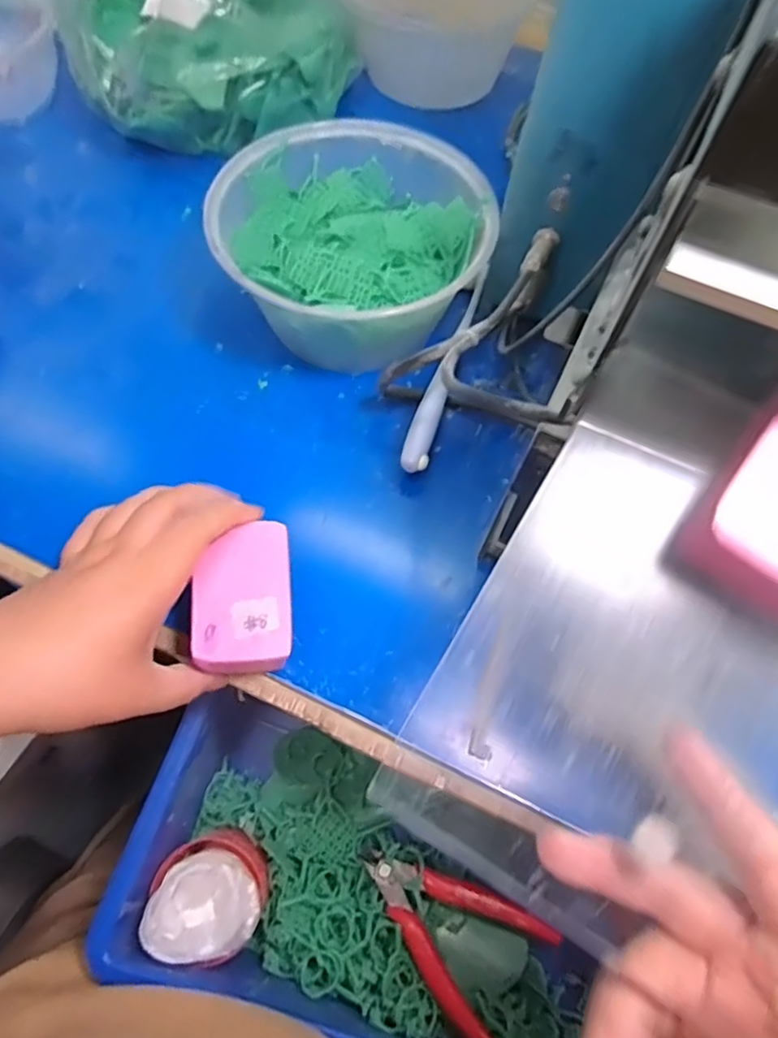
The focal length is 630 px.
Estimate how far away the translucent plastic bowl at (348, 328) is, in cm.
40.5
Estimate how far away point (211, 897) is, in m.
0.35
